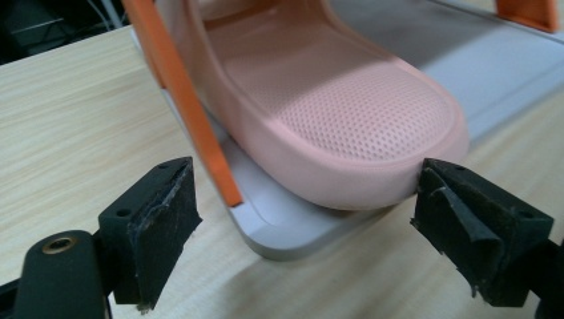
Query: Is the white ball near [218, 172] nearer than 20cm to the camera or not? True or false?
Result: I'd need a view that shows the white ball, and this one doesn't.
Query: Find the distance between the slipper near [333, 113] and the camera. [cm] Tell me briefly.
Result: 11.6cm from the camera.
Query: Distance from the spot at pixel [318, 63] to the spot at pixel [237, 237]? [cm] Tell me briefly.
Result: roughly 9.0cm
